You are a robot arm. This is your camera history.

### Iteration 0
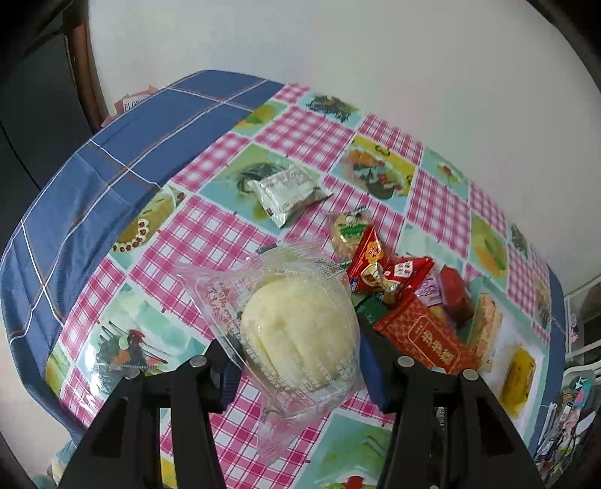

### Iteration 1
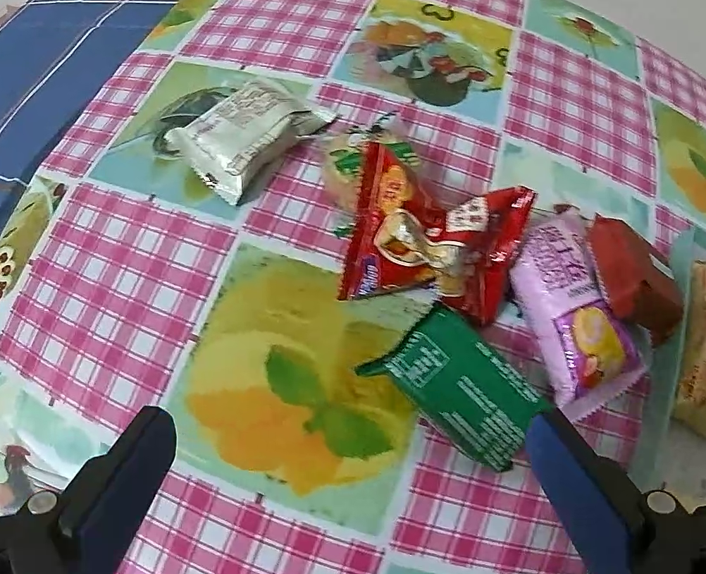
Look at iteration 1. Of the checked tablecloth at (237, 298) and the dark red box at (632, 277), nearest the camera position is the dark red box.
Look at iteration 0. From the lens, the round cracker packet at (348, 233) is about 0.241 metres away.
